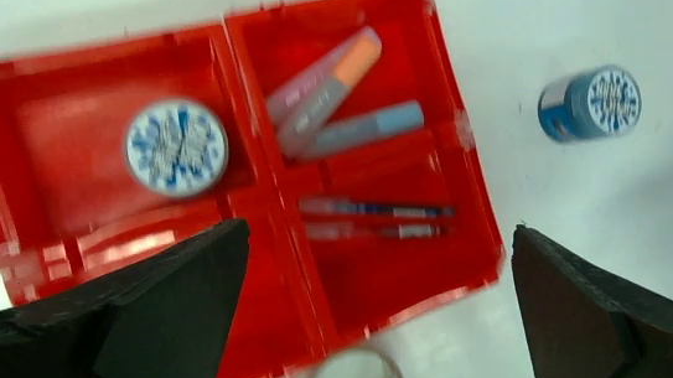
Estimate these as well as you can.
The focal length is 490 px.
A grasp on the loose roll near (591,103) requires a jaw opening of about 61 millimetres.
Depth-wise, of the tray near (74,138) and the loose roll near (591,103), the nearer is the tray.
